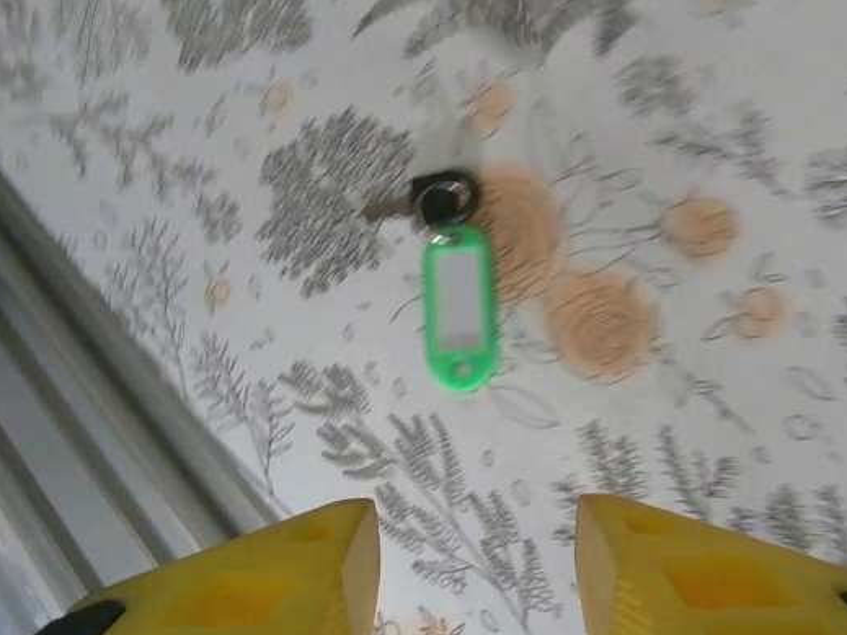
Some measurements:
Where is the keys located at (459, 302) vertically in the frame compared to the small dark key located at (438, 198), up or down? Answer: down
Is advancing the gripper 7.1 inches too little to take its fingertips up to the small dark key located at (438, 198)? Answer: no
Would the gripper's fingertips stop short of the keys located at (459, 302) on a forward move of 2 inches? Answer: yes
